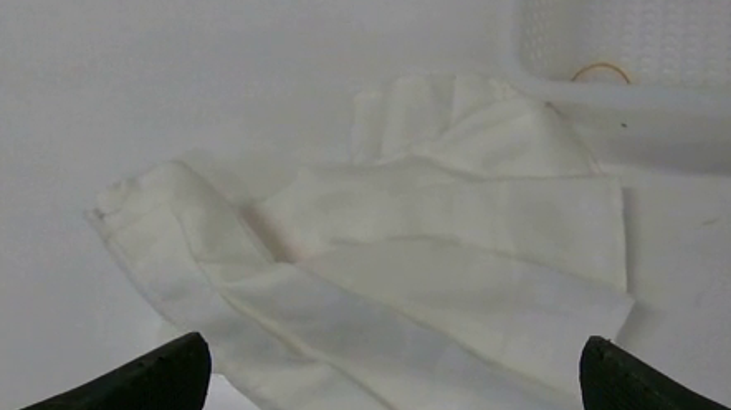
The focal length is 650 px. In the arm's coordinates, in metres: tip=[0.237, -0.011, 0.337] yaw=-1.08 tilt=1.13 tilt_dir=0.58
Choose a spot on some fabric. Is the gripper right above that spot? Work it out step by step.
Fabric: at (401, 303)
Going straight down, the gripper lands at: (500, 404)
Error right in the picture ≈ -0.060 m
Error up in the picture ≈ 0.063 m
Picture right, in the arm's axes = (cos(yaw), sin(yaw)) = (cos(-1.08), sin(-1.08)) = (0.471, -0.882)
Picture up, in the arm's axes = (-sin(yaw), cos(yaw)) = (0.882, 0.471)
Move = error right × picture right + error up × picture up = -0.060 × (0.471, -0.882) + 0.063 × (0.882, 0.471) = (0.027, 0.083) m
Goal = tip + move = (0.237, -0.011) + (0.027, 0.083) = (0.264, 0.072) m
Length of the move = √(0.027² + 0.083²) = 0.087 m
Lined up (within 0.02 m)? 0.087 ≥ 0.02, so no
